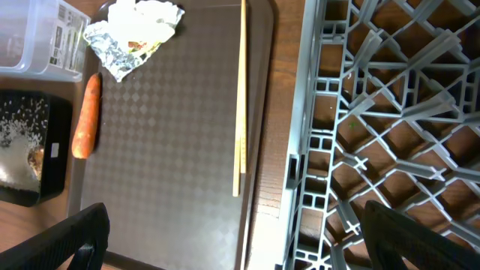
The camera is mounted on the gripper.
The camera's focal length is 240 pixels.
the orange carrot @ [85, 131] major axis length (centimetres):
13.1
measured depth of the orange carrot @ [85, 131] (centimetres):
37.1
